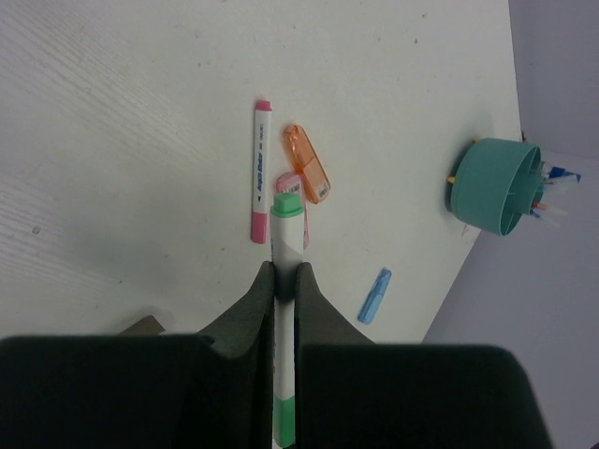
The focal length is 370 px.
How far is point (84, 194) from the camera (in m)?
0.220
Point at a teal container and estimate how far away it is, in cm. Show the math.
Pixel: (498, 178)
Edge pixels: (485, 229), (510, 141)
Size in pixels = sqrt((510 - 485)^2 + (229 - 141)^2) = 91 px
Real size: about 13.8 cm
Depth = focal length * real size / size in pixels = 370 * 13.8 / 91 = 56.1 cm
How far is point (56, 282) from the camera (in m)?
0.226
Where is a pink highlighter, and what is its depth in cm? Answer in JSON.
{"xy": [287, 182], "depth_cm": 32.3}
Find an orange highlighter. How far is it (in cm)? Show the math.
Pixel: (302, 156)
Edge pixels: (294, 168), (318, 158)
Size in pixels = sqrt((318 - 294)^2 + (168 - 158)^2) = 26 px
Real size: about 2.5 cm
Depth = focal length * real size / size in pixels = 370 * 2.5 / 26 = 35.6 cm
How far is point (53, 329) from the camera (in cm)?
23.4
